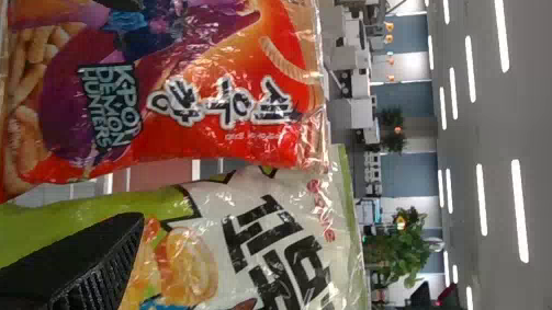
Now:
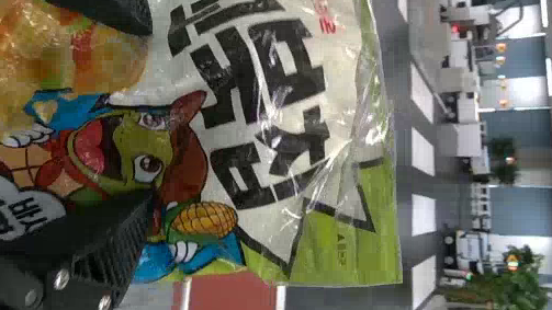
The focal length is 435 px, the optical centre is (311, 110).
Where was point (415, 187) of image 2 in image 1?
hidden
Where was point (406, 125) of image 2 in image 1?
hidden
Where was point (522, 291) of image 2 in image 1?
[409, 247]
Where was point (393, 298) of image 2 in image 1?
hidden
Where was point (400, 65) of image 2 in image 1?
hidden
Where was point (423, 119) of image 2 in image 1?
hidden
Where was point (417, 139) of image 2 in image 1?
hidden
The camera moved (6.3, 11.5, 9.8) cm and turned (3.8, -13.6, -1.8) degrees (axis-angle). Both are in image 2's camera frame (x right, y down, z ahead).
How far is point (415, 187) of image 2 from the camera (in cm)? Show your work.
Same point in image 1: hidden, so can't triangulate
Depth by eye ~ 538.4 cm
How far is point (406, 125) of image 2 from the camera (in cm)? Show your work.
Same point in image 1: hidden, so can't triangulate
Depth by eye ~ 518.3 cm
